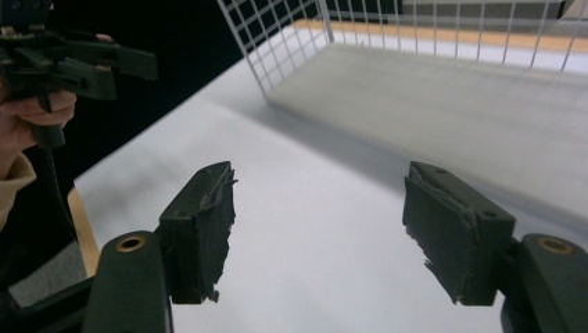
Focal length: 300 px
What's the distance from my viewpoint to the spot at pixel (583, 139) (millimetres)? The spot at pixel (583, 139) is at a depth of 243mm.
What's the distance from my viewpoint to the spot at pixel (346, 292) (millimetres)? The spot at pixel (346, 292) is at a depth of 235mm.
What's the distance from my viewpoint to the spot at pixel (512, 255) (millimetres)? The spot at pixel (512, 255) is at a depth of 66mm.
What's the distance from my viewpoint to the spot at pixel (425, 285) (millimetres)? The spot at pixel (425, 285) is at a depth of 218mm.
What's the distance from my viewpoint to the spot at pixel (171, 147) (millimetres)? The spot at pixel (171, 147) is at a depth of 458mm.
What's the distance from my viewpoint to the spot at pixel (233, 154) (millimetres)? The spot at pixel (233, 154) is at a depth of 398mm.
